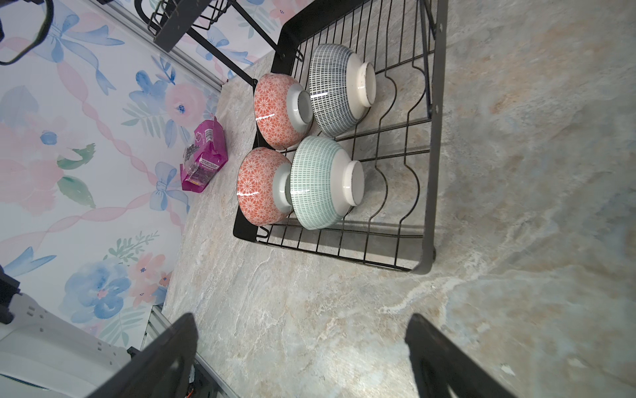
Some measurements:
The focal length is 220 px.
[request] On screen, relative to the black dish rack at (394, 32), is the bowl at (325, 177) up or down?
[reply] down
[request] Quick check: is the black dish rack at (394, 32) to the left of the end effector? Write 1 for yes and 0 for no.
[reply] 0
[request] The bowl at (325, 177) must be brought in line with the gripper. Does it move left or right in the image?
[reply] left
